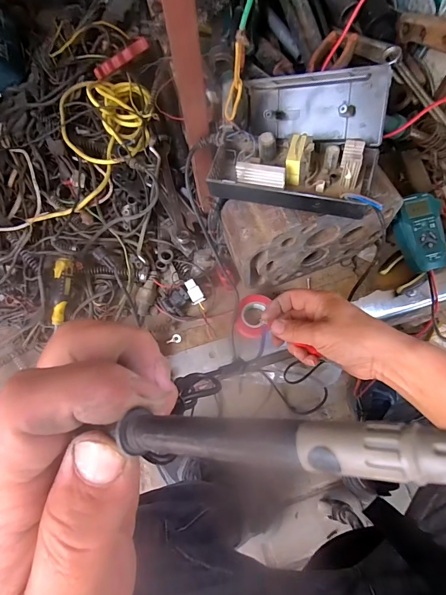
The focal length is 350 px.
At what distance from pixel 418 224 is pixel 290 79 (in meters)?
0.26

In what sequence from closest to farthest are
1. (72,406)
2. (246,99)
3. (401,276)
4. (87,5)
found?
(72,406) → (246,99) → (401,276) → (87,5)

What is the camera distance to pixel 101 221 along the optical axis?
53.3 cm

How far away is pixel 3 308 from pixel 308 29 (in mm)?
605

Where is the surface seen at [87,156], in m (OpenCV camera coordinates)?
(-0.211, -0.220, 0.543)

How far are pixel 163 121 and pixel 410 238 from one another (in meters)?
0.42

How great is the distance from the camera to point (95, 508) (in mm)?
99

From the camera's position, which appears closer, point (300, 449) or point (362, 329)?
point (362, 329)

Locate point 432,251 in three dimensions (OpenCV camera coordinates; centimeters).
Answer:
(28.4, -6.2, 47.0)

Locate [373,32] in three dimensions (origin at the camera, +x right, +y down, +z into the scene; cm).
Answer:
(21.7, -38.1, 49.9)

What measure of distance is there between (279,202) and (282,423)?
531 millimetres

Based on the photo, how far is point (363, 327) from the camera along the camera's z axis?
0.32 metres

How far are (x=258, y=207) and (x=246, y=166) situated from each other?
6.0 cm

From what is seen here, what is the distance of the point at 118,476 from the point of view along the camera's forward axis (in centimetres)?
10.2

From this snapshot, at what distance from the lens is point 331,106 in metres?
0.38

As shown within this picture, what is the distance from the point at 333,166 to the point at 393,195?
8.5 cm

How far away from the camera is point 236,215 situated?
0.41m

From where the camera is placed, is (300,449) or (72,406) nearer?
(72,406)

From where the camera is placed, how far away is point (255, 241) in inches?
15.50

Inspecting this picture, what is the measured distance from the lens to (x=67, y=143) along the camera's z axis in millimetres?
547

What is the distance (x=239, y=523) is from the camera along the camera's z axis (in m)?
0.66

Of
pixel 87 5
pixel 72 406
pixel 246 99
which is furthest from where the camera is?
pixel 87 5

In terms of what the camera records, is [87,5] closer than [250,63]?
No
